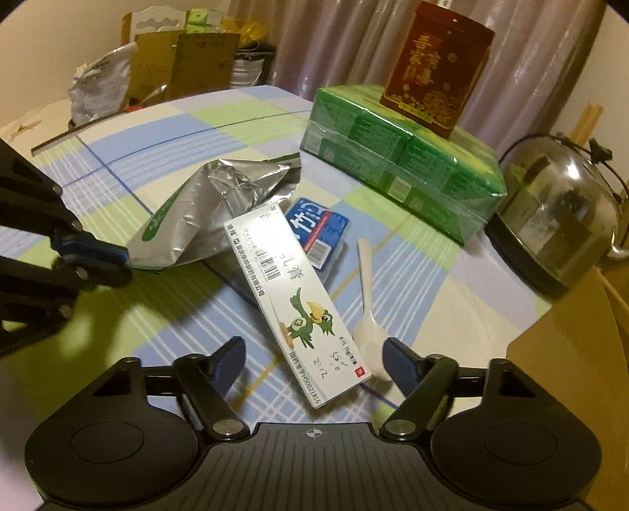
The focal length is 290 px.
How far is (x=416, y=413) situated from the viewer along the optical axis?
62mm

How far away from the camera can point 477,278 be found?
0.312 m

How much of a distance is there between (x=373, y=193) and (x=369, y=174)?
0.082 ft

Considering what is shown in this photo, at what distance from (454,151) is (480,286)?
0.546 feet

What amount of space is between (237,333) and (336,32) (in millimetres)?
1445

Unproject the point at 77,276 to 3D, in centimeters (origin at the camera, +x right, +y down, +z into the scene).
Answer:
(-12.8, 0.2, 12.2)

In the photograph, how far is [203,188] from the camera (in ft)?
0.597

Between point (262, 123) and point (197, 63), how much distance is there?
79.9 cm

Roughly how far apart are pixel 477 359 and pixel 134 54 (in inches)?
48.45

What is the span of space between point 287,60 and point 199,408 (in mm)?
1617

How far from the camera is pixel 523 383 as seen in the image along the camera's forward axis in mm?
66

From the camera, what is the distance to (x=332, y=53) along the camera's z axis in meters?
1.109

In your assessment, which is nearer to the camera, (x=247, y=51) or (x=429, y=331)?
(x=429, y=331)

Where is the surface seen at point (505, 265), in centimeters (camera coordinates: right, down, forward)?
(27.5, -0.9, 35.6)

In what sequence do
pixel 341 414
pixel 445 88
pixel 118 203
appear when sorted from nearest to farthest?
1. pixel 341 414
2. pixel 118 203
3. pixel 445 88

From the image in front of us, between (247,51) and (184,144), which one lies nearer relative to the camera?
(184,144)

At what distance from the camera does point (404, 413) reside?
0.063 m

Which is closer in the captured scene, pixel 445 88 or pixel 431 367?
pixel 431 367

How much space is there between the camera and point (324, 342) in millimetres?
161

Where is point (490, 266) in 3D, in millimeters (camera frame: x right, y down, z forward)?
(234, -8, 340)

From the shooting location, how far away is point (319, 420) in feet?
0.542

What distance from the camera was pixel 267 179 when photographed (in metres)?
0.216

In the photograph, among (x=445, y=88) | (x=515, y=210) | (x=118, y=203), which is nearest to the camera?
(x=118, y=203)
